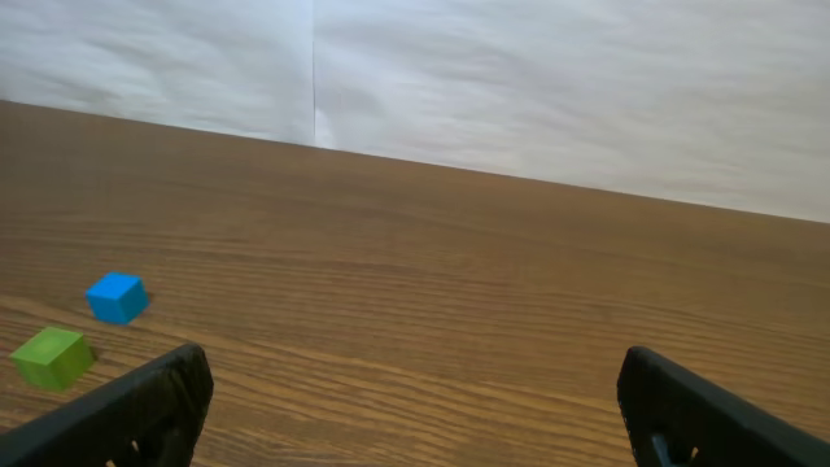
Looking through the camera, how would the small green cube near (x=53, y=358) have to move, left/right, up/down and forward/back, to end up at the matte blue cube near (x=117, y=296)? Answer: right 0.2 centimeters, up 3.1 centimeters and forward 5.3 centimeters
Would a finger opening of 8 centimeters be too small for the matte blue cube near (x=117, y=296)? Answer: no
